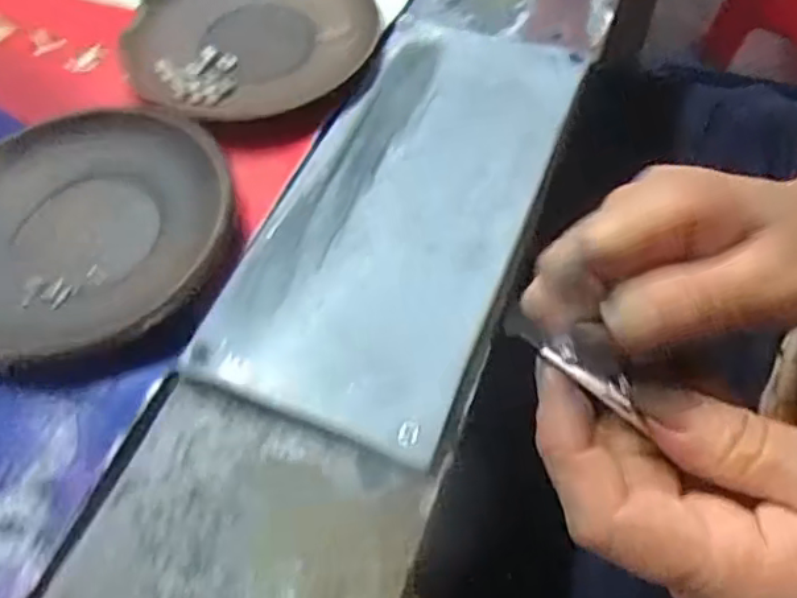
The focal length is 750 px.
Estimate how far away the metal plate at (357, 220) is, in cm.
30.3
